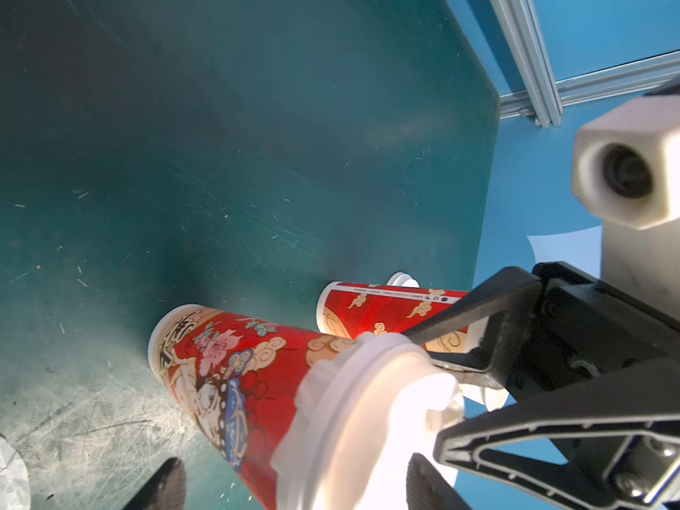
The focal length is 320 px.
Quick one: depth of the white lid @ (363, 414)? 98 mm
What's the camera depth reading for point (305, 342)? 135 mm
Between the white lid @ (363, 414) and point (405, 42), what's the distance? 429 mm
Point (405, 42): less than 170 mm from camera? nope
How far is point (555, 217) from me, looking through this camera? 673 mm
Guess how far point (545, 397) is from the lens. 120 mm
Taking point (117, 382) as the reference, how far behind it is point (336, 290) in depth? 143 mm
